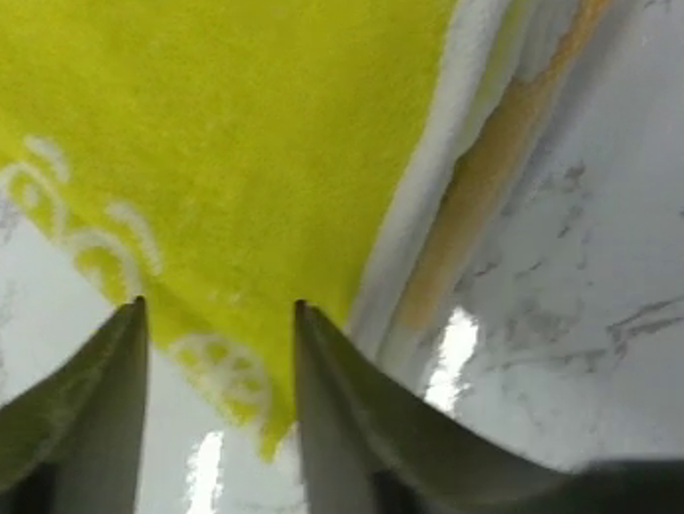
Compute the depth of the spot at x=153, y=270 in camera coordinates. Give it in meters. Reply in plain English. Measured from the camera, the spot at x=153, y=270 is 0.188 meters away.
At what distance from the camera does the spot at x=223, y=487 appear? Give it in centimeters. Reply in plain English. The depth of the spot at x=223, y=487 is 21.6 centimeters.
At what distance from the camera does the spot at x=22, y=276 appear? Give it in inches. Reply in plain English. The z-distance from the camera to the spot at x=22, y=276 is 10.0 inches.
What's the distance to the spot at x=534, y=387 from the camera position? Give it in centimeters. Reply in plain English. The range from the camera to the spot at x=534, y=387 is 15.9 centimeters.
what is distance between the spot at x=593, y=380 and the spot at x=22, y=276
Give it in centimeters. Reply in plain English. The actual distance between the spot at x=593, y=380 and the spot at x=22, y=276 is close to 18.5 centimeters.
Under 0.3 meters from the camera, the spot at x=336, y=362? yes
